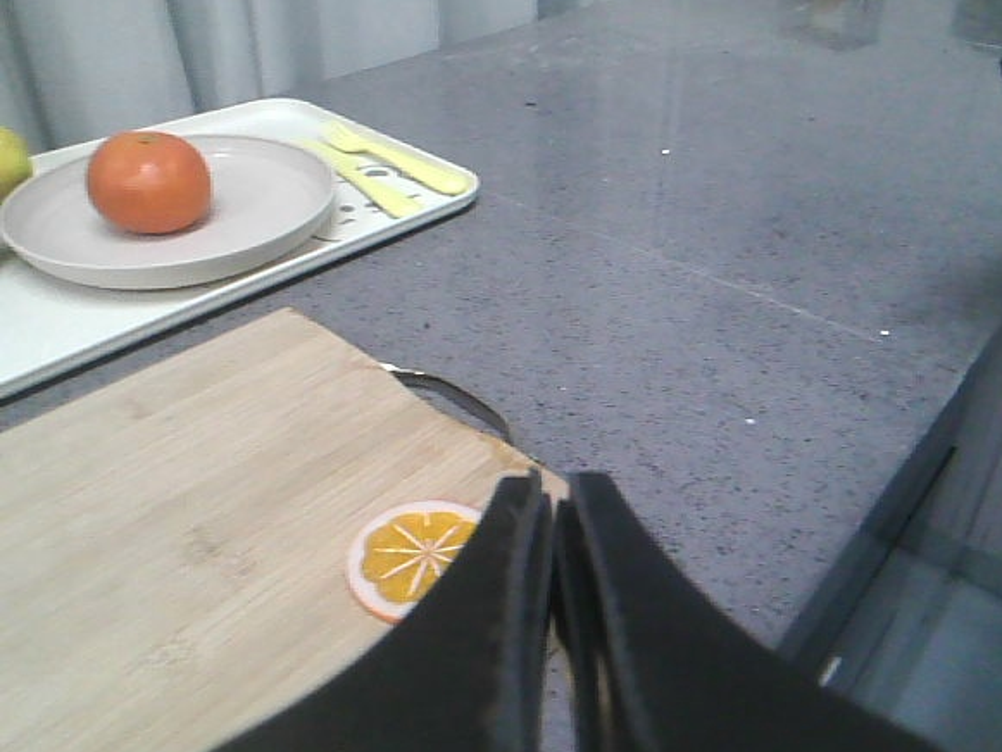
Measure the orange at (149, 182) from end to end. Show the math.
Actual span ≈ 6.3 cm
Endpoints: (149, 131), (149, 233)
Span in the image = 233 - 131 = 102 px
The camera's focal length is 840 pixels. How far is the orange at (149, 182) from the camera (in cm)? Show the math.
Depth = focal length * actual span / span in the image = 840 * 6.3 / 102 = 51.9 cm
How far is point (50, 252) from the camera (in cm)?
51.9
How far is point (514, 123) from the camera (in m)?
0.74
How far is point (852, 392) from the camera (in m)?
0.43
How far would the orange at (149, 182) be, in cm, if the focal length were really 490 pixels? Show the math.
Depth = focal length * actual span / span in the image = 490 * 6.3 / 102 = 30.3 cm
